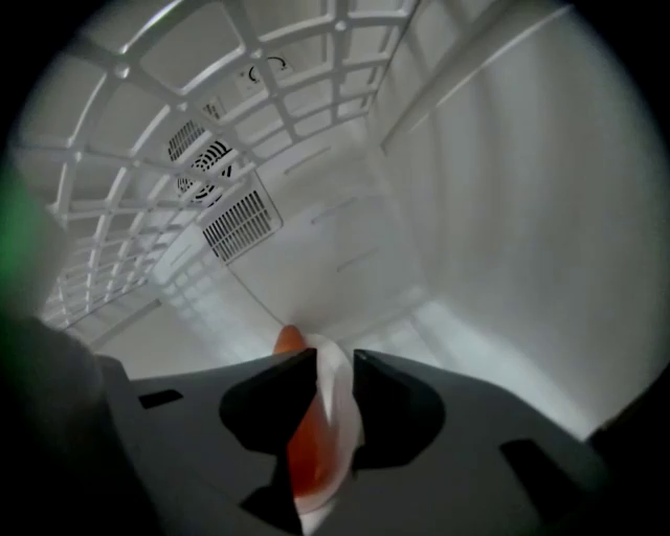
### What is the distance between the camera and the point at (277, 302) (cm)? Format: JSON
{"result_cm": 18.7}

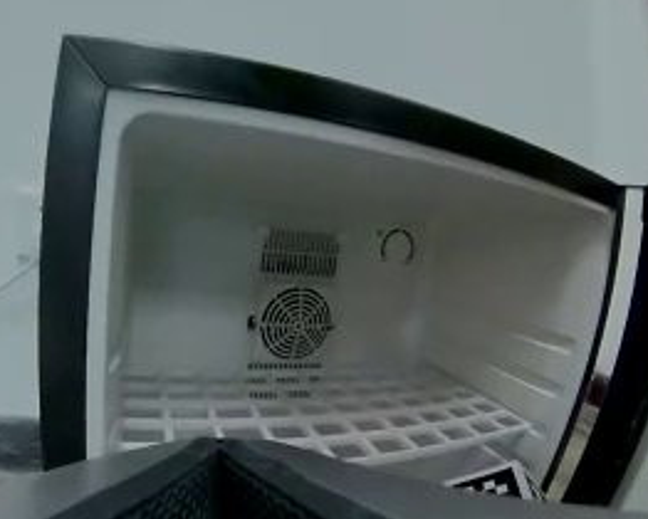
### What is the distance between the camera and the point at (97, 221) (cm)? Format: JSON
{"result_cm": 12.5}

